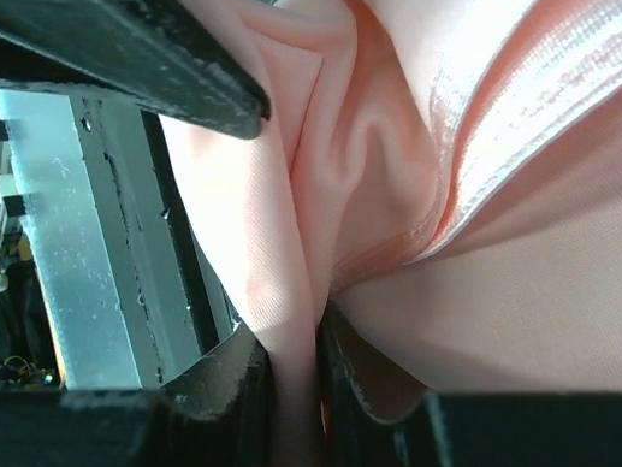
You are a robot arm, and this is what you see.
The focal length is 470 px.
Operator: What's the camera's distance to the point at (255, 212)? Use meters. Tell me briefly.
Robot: Around 0.10 m.
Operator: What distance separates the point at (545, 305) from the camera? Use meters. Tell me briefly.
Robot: Close to 0.09 m.
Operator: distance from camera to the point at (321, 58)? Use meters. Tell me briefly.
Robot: Roughly 0.11 m.
